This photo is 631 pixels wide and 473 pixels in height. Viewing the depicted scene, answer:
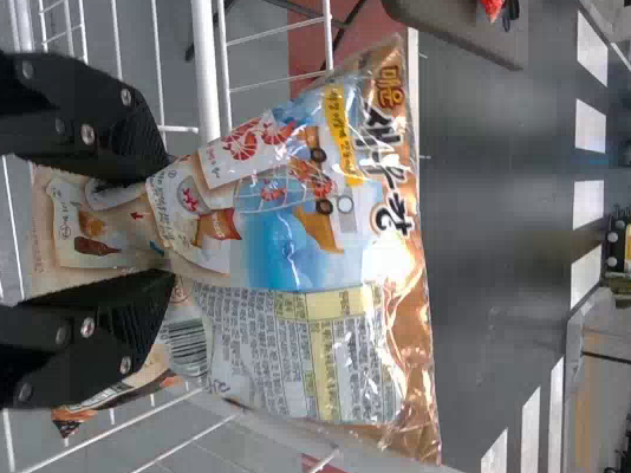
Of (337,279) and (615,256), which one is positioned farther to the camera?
(615,256)

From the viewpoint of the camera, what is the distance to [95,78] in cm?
14.0

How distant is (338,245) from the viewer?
0.160 meters

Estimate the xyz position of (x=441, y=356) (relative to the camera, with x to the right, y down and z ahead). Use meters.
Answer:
(0.755, 0.721, 2.781)

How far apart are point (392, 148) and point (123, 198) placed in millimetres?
100

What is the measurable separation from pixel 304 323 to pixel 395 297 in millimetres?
35

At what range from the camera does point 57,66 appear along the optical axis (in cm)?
12.6

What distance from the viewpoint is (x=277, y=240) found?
15.8 centimetres

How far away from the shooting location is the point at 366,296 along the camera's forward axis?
164 millimetres

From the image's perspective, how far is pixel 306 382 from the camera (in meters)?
0.178

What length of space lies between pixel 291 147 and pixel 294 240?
0.032 metres

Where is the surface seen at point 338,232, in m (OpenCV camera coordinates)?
(0.008, -0.001, 0.160)

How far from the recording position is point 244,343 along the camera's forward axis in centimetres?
17.8

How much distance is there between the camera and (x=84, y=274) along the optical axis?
192 millimetres

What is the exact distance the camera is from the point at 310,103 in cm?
16.5

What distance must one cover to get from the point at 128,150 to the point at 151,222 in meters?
0.029

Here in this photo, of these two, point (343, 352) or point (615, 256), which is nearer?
point (343, 352)

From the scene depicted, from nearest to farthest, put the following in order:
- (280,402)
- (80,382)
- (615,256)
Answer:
(80,382) < (280,402) < (615,256)

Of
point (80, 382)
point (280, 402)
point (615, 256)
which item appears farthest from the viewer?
point (615, 256)

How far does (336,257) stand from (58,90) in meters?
0.096

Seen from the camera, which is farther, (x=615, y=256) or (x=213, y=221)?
(x=615, y=256)

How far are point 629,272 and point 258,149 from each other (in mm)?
7505

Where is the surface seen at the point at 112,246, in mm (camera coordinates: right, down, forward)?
(-80, 4, 186)
